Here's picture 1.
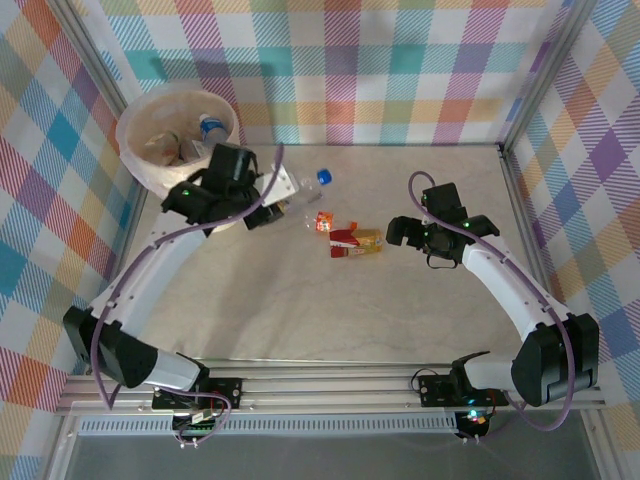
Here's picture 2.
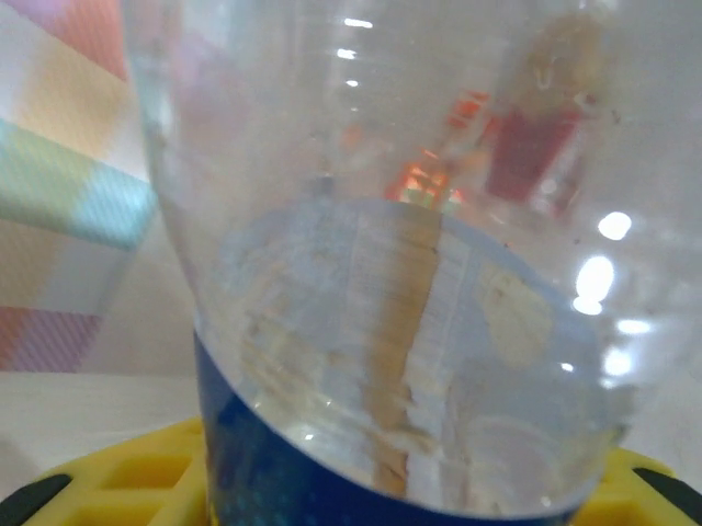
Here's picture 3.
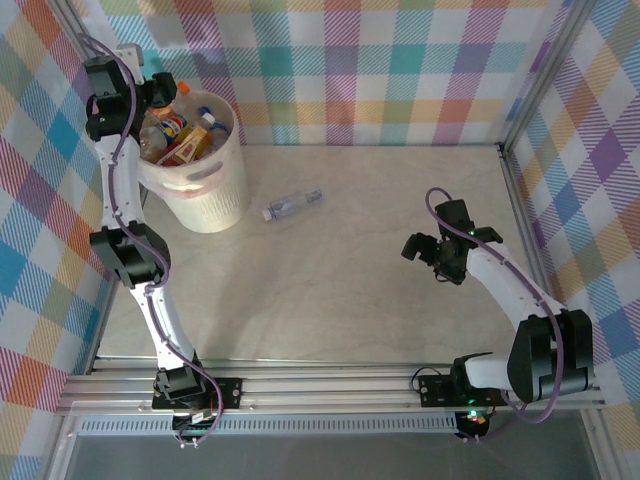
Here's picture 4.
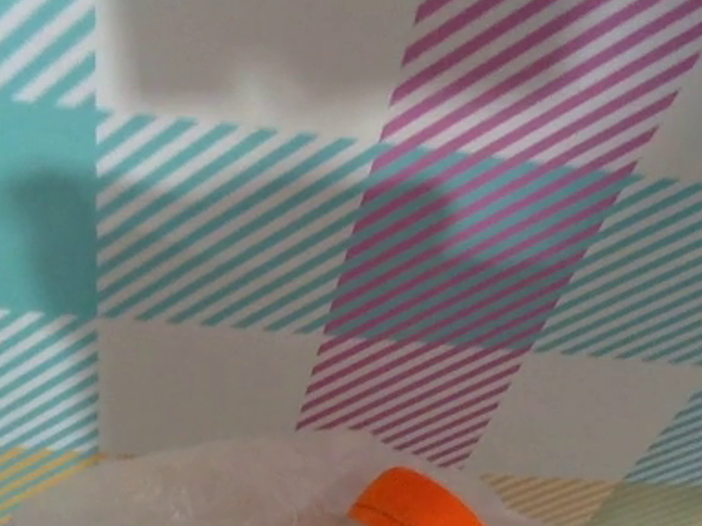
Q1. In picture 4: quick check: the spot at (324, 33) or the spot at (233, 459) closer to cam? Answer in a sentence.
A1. I'd say the spot at (233, 459).

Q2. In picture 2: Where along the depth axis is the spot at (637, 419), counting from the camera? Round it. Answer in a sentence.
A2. It's about 0.29 metres away.

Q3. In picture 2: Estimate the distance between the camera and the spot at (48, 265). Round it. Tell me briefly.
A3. Estimated at 0.46 metres.

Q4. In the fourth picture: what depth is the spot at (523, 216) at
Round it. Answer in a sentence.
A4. The spot at (523, 216) sits about 0.26 metres away.

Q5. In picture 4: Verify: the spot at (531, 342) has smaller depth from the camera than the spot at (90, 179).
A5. No.

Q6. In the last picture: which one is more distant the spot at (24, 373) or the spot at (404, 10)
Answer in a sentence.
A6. It would be the spot at (24, 373).

